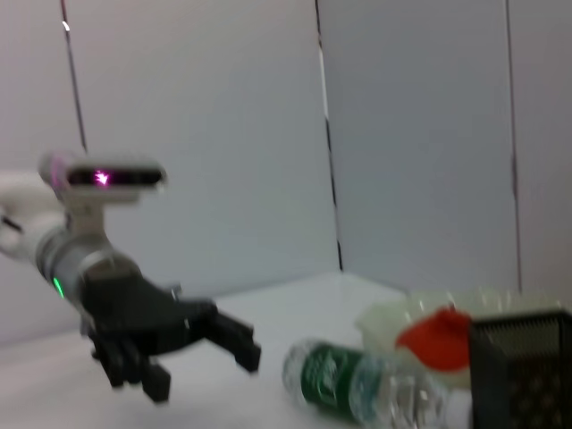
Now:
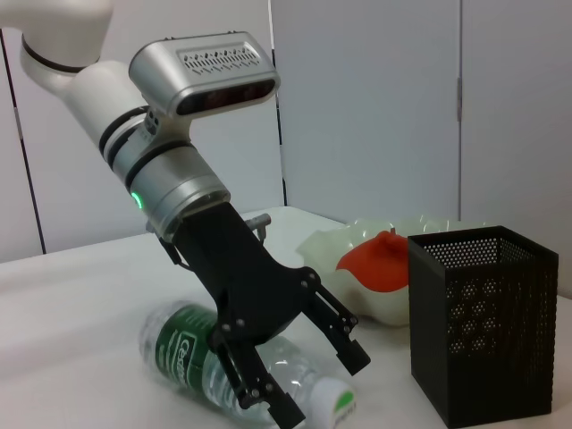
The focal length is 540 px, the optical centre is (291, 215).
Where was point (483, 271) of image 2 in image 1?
[545, 360]
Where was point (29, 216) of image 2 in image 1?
hidden
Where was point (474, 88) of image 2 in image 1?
[528, 162]
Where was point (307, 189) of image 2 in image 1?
[362, 254]
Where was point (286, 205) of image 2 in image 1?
[342, 270]
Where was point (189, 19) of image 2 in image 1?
[249, 98]
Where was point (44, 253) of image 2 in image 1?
hidden
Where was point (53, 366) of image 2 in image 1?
out of view
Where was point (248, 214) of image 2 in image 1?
[304, 280]
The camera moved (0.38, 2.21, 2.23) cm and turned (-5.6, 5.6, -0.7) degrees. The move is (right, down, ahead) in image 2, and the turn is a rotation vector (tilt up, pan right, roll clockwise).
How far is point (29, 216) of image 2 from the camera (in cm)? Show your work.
Same point in image 1: hidden, so can't triangulate
Estimated depth ≈ 80.9 cm
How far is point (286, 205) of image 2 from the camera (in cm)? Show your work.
Same point in image 1: (342, 270)
Lens distortion: small
With the camera's turn undone = (342, 270) rotated by (5.6, -5.6, 0.7) degrees = (289, 217)
Disparity in y = 217 - 205 = 12 px
Pixels from centre = 217 - 215 = 2 px
Depth = (focal length × move down - pixels from centre × move ahead) / disparity = (540 × 2.21 - 2 × 2.23) / 12 = (1193.4 - 4.46) / 12 = 1188.94 / 12 = 99.1 cm
